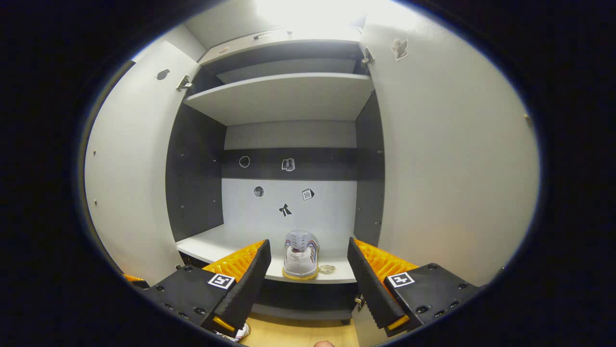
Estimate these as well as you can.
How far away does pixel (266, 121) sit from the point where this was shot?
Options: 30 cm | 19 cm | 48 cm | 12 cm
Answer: 48 cm
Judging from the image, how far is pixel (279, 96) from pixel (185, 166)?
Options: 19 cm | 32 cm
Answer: 32 cm
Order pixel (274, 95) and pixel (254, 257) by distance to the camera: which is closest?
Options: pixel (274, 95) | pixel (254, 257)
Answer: pixel (254, 257)
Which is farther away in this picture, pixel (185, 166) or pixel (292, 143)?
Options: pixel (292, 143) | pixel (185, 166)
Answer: pixel (292, 143)
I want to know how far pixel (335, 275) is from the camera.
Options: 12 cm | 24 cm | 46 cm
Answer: 24 cm
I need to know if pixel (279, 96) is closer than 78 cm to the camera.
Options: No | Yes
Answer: Yes
